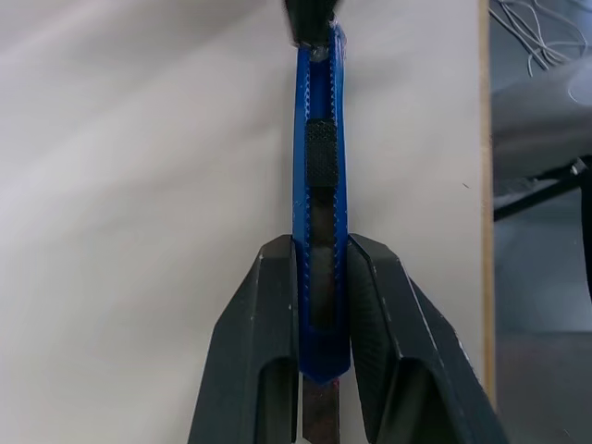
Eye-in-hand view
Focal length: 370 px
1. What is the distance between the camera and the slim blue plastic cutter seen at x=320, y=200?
about 9 cm
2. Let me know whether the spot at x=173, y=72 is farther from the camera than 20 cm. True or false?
false
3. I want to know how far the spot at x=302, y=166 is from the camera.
about 10 cm
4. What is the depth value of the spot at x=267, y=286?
about 7 cm
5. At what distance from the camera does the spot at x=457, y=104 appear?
about 12 cm
